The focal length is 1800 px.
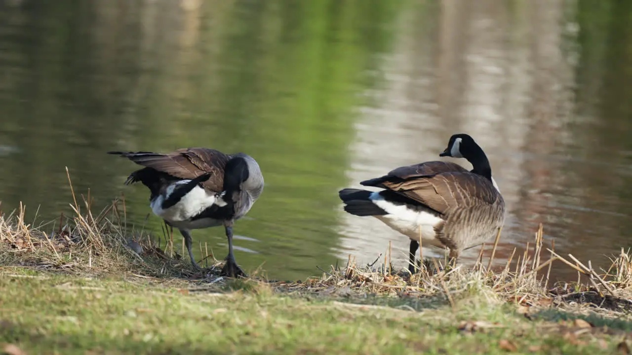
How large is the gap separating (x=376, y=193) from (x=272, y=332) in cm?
545

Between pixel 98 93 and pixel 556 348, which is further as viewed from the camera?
pixel 98 93

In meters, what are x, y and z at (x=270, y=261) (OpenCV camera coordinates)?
(-0.54, 1.00, 21.37)

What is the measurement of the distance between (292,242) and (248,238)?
58 cm

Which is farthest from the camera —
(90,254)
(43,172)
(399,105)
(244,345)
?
(399,105)

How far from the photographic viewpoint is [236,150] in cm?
3219

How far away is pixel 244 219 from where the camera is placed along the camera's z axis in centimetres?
2509

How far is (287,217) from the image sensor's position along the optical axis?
25297mm

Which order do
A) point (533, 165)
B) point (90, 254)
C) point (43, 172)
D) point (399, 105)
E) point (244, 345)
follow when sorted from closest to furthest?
point (244, 345)
point (90, 254)
point (43, 172)
point (533, 165)
point (399, 105)

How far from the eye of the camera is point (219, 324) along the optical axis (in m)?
10.7

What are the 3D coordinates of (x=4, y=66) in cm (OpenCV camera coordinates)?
(-744, -266, 4297)

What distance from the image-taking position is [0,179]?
25.6m

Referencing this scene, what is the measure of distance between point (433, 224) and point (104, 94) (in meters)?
24.6

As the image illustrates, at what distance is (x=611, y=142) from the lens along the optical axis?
40.5 m

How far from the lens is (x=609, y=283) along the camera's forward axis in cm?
1627

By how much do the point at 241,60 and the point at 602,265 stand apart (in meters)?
32.2

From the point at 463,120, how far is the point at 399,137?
6566 millimetres

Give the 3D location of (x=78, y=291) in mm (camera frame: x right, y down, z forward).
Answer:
(-1588, 764, 12031)

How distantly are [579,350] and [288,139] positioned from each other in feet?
83.1

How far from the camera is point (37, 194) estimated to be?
24.7 metres

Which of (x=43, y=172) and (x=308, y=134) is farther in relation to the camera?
(x=308, y=134)

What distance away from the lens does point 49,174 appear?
26.8 metres
